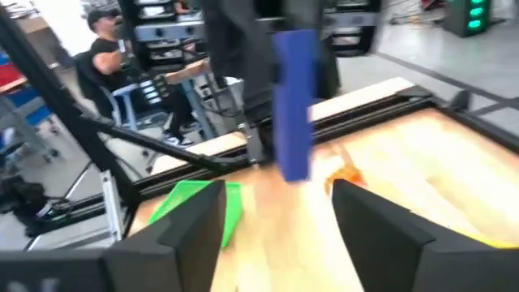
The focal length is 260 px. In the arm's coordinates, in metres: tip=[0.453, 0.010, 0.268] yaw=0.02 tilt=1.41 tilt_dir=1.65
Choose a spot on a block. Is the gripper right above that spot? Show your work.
Block: pixel (293, 105)
Where the gripper would land: below the picture
Error right in the picture ~ 0.014 m
Error up in the picture ~ 0.039 m
Picture right, in the arm's axes = (cos(yaw), sin(yaw)) = (cos(0.02), sin(0.02)) = (1.000, 0.020)
Picture up, in the arm's axes = (-sin(yaw), cos(yaw)) = (-0.020, 1.000)
Move = error right * picture right + error up * picture up = 0.014 * (1.000, 0.020) + 0.039 * (-0.020, 1.000) = (0.013, 0.039) m
Target = tip + move = (0.453, 0.010) + (0.013, 0.039) = (0.466, 0.049) m
Distance to move = sqrt(0.013**2 + 0.039**2) = 0.041 m
Lined up (within 0.02 m)? 0.041 >= 0.02, so no
